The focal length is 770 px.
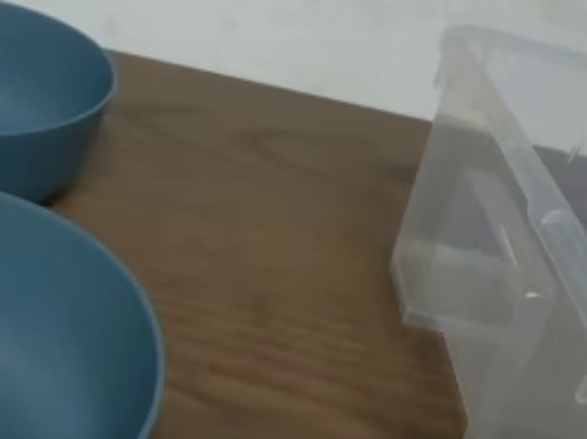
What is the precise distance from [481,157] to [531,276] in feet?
0.25

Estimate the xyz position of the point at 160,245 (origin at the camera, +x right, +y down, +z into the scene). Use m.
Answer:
(-0.070, 0.014, 0.400)

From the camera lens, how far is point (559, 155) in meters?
0.42

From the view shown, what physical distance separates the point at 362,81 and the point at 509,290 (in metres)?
0.35

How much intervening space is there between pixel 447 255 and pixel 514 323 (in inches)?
3.91

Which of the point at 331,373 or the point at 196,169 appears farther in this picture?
the point at 196,169

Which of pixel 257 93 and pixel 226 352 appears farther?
pixel 257 93

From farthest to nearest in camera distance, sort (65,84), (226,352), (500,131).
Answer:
(65,84), (226,352), (500,131)

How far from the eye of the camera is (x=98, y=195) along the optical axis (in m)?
0.42

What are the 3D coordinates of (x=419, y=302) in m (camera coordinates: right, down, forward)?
(0.062, 0.042, 0.402)

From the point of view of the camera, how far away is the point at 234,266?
0.40 meters

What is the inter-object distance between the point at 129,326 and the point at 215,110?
30.2 centimetres

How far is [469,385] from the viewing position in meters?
0.34

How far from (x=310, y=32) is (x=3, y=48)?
237 millimetres

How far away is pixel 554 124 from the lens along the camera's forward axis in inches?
16.20

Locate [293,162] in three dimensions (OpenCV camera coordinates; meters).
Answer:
(-0.002, -0.038, 0.518)

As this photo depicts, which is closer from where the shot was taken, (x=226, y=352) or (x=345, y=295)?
(x=226, y=352)

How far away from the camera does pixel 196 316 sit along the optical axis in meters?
0.36

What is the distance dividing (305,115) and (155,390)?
376 mm

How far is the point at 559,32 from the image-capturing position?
0.60m

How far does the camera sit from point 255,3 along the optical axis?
1.895 ft

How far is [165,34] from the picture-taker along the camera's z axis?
58.9cm

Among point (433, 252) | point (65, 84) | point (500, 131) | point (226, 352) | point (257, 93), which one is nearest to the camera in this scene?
point (500, 131)
